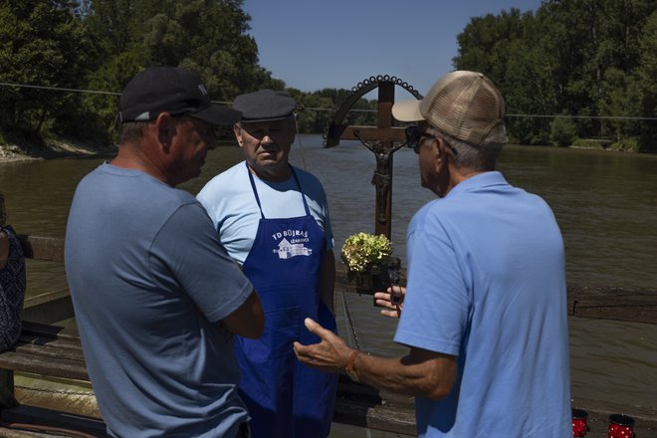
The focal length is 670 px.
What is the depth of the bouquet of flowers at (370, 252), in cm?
398.0
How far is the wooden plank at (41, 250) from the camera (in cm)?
430.5
